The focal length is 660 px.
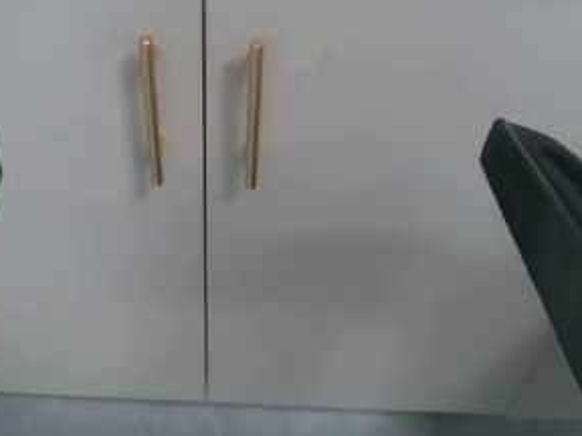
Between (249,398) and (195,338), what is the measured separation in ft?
0.58

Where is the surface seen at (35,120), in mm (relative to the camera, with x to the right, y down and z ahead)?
(-225, -86, 552)

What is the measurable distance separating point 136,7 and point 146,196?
212mm

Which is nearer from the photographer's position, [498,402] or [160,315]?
[160,315]

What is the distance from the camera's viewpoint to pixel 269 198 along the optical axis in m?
0.65

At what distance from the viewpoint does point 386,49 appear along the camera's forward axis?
524mm

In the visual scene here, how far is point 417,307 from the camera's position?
798 mm

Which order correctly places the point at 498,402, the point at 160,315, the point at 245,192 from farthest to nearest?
the point at 498,402 > the point at 160,315 > the point at 245,192

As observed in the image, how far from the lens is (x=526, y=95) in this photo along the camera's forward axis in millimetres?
569

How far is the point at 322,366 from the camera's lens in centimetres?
90.1

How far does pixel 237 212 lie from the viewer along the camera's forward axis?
65.9 cm

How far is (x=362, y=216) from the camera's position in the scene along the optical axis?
26.52 inches

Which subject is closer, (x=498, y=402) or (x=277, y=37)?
(x=277, y=37)

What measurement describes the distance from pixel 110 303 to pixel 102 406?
0.36 m

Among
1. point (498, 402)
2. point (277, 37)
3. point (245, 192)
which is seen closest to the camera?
point (277, 37)

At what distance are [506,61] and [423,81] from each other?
0.06 metres

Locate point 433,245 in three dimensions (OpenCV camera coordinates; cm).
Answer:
(14.3, 2.7, 71.1)

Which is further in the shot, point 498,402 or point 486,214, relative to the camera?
point 498,402

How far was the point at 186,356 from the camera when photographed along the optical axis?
0.87 m

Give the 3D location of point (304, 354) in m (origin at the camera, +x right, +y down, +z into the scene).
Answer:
(0.013, 0.174, 0.873)

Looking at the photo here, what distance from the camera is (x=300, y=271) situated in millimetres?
739

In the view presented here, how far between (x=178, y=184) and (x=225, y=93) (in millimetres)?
119

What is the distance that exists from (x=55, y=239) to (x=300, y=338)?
13.05 inches
